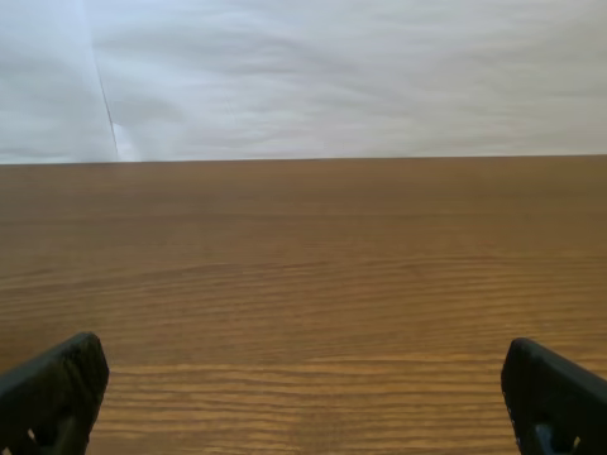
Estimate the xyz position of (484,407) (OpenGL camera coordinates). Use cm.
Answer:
(12.4, -12.3, -28.0)

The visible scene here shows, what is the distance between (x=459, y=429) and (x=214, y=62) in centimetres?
50.3

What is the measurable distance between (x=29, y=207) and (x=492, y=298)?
20.93 inches

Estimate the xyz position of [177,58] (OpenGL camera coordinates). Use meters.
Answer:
(-0.167, 0.223, -0.547)

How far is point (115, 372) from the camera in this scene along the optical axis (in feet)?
0.994

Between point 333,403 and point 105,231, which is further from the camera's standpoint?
point 105,231

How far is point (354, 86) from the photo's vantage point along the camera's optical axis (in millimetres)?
578

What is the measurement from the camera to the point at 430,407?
280mm

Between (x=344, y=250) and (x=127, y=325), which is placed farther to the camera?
(x=344, y=250)

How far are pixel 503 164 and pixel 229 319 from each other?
1.580 ft

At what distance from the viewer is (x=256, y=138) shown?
612 millimetres

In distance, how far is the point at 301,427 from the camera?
267 millimetres

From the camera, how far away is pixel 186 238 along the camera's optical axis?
0.451 m

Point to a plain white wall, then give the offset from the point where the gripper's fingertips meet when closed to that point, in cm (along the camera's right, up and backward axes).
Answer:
(406, 76), offset (14.2, 24.0, -47.3)

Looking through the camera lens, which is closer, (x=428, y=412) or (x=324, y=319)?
(x=428, y=412)

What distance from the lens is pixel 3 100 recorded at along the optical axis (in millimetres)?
566

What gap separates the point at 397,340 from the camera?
1.085 ft
